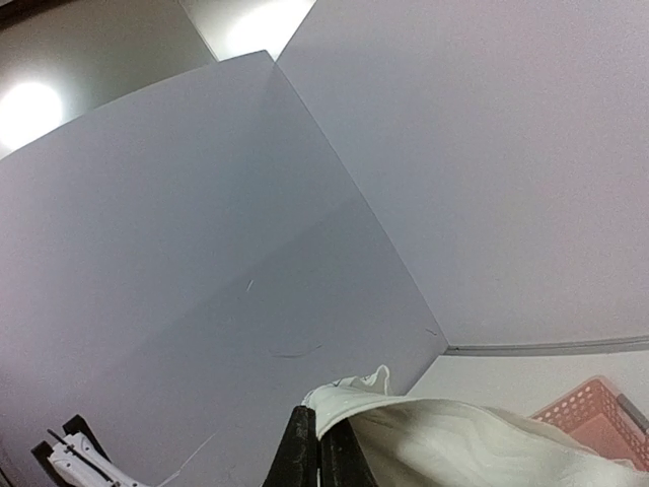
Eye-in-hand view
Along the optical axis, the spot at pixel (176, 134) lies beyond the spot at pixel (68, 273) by 16 cm.
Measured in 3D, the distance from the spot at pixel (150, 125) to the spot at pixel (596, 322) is 103 cm.
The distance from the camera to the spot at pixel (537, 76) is 43 cm.
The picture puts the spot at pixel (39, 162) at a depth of 55 cm.
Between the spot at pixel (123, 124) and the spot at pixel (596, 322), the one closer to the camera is the spot at pixel (596, 322).
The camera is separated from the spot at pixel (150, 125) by 68 cm.
